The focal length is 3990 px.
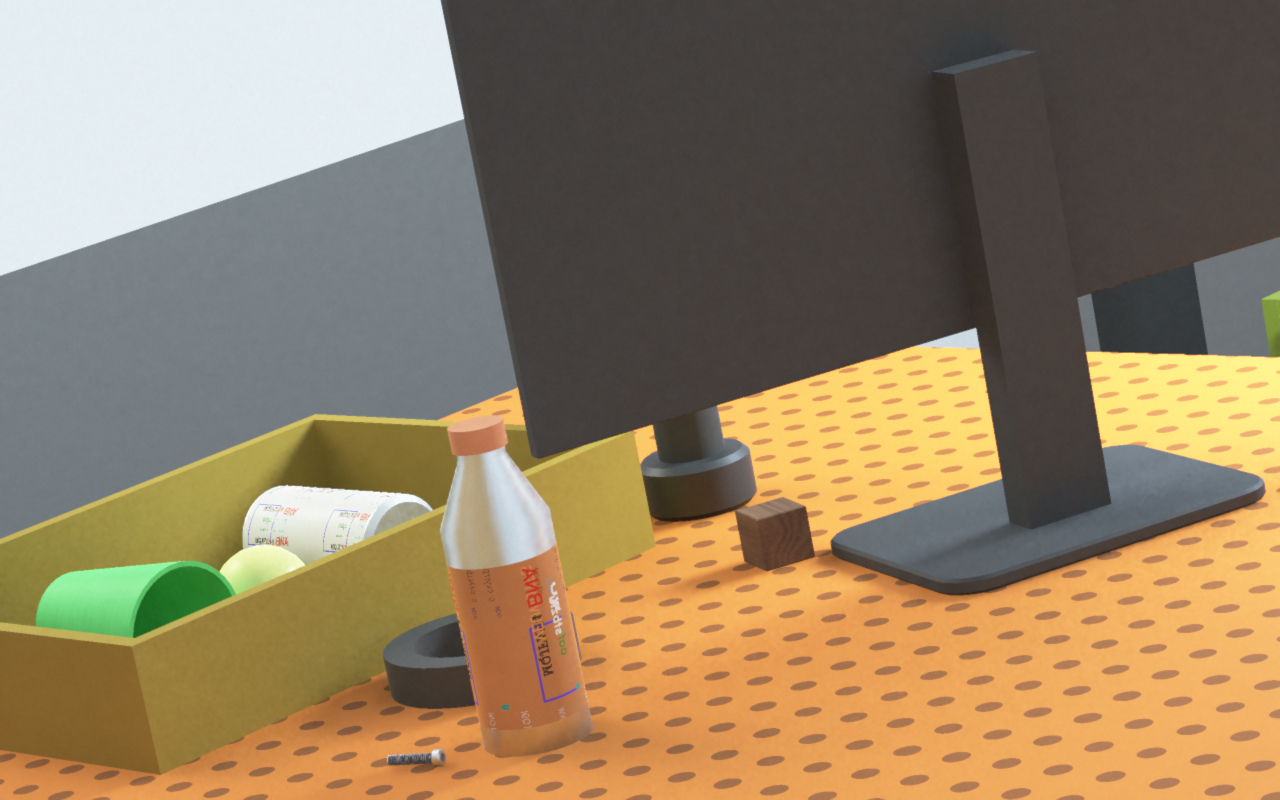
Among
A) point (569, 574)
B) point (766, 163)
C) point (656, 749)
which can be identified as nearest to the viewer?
point (656, 749)

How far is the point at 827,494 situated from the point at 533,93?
44.5cm

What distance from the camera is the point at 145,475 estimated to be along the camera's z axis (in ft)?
18.705

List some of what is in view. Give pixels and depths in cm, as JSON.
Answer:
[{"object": "bottle", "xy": [510, 599], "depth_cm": 208.7}, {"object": "bolt", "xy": [419, 758], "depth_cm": 211.9}]

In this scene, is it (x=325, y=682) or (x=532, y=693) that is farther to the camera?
(x=325, y=682)

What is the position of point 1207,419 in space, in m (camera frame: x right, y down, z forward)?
(0.357, 0.012, 2.512)

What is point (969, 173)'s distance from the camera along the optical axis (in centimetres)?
226.2

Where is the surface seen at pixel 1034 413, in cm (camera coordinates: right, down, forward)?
(22.7, 0.8, 229.9)

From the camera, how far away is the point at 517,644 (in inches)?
82.40

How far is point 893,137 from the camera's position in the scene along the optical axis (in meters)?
2.266

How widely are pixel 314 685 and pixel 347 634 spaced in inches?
1.45

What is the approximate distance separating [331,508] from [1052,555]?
461 millimetres

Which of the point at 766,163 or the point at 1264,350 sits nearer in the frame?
the point at 766,163

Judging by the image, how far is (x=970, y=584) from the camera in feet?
7.338

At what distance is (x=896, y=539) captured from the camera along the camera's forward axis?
2.341 m

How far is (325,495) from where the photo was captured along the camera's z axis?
245.9 centimetres

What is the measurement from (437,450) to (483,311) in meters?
3.827

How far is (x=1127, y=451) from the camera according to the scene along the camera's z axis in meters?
2.435
